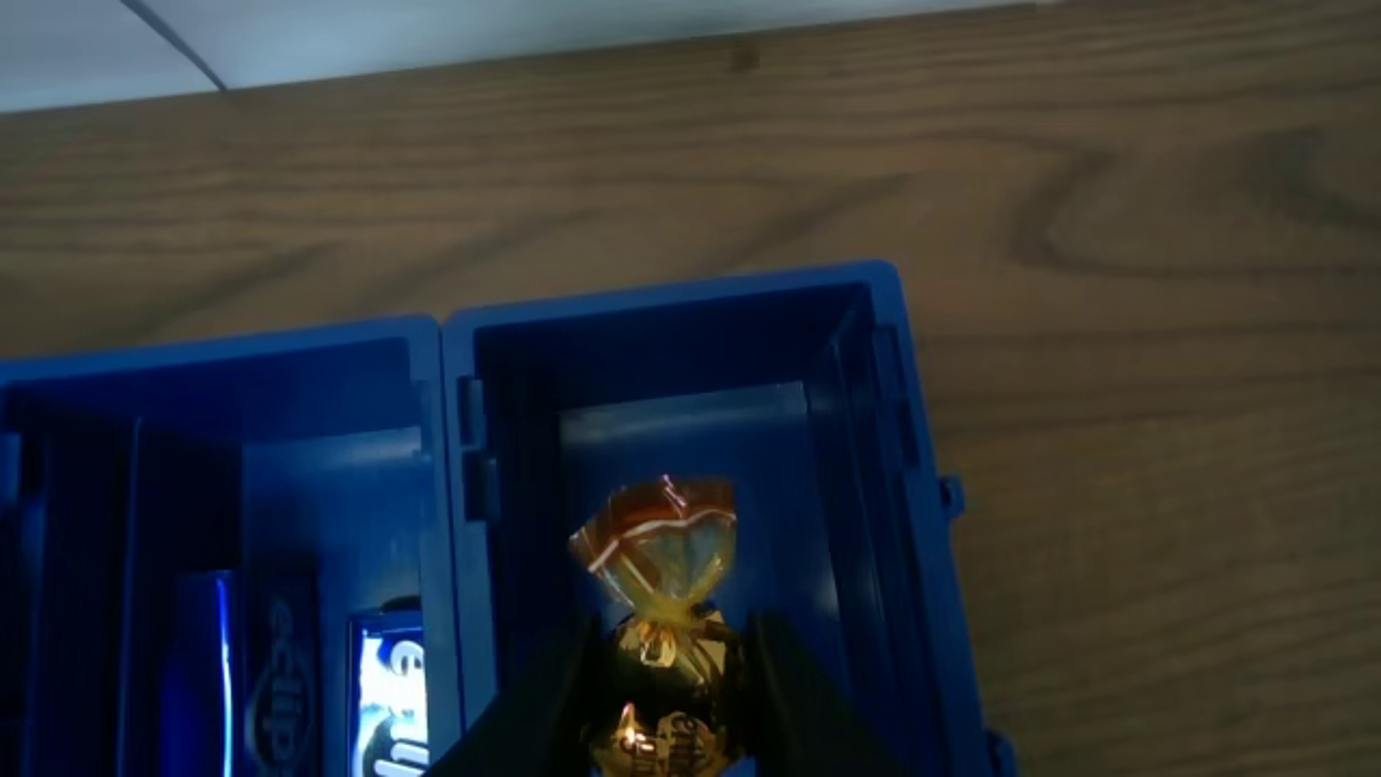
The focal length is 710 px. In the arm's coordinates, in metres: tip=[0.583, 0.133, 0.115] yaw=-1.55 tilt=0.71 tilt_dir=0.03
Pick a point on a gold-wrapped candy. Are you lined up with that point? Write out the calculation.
Gold-wrapped candy: at (657, 564)
Spot straight below the gripper: (688, 611)
Error right in the picture ≈ -0.004 m
Error up in the picture ≈ 0.007 m
Picture right, in the arm's axes = (cos(yaw), sin(yaw)) = (cos(-1.55), sin(-1.55)) = (0.021, -1.000)
Picture up, in the arm's axes = (-sin(yaw), cos(yaw)) = (1.000, 0.021)
Move = error right · picture right + error up · picture up = -0.004 · (0.021, -1.000) + 0.007 · (1.000, 0.021) = (0.007, 0.004) m
Target = tip + move = (0.583, 0.133) + (0.007, 0.004) = (0.590, 0.137) m
Distance to move = √(0.007² + 0.004²) = 0.008 m
Lined up (within 0.02 m)? 0.008 < 0.02, so yes
